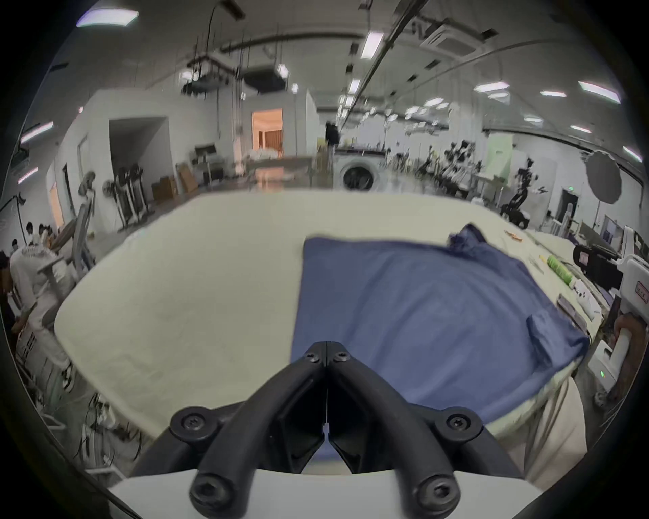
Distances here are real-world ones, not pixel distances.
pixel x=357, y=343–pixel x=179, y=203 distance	4.67 m
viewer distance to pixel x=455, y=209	0.88 m
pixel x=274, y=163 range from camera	1.89 m
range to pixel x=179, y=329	0.25 m
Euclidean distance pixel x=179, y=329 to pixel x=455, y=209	1.22 m
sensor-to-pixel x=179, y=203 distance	3.32 m
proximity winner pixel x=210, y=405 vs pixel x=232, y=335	Pixel x=210, y=405
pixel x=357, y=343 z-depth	0.26 m
